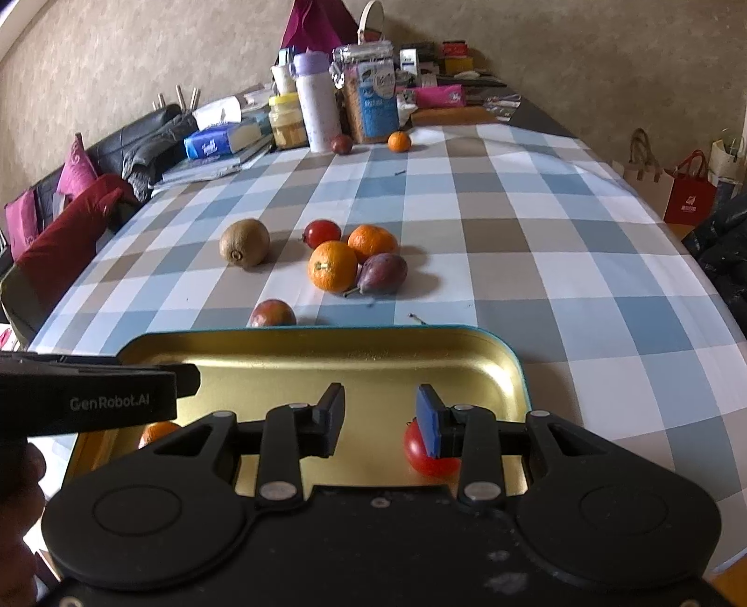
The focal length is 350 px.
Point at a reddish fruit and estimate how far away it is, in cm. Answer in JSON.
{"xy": [322, 230], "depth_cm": 33.2}
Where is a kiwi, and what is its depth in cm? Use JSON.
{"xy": [245, 241], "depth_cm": 31.7}
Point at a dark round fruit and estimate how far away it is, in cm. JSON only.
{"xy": [273, 313], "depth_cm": 24.9}
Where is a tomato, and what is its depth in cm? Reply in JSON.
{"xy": [432, 466], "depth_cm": 16.2}
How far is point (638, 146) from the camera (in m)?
1.375
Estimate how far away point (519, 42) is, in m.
1.176
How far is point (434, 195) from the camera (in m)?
0.405
